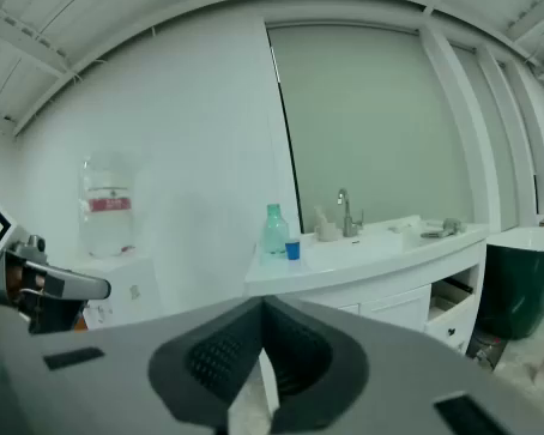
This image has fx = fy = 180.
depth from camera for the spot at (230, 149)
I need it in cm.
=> That's 97.5 cm.
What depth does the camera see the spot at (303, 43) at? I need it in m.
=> I'd say 1.038 m.
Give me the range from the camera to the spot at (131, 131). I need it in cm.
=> It's 99.3 cm away.
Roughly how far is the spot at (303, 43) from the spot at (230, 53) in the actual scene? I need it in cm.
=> Best guess: 58.6 cm.
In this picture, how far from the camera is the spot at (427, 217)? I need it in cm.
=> It's roughly 107.5 cm from the lens.
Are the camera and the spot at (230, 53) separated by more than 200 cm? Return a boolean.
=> False
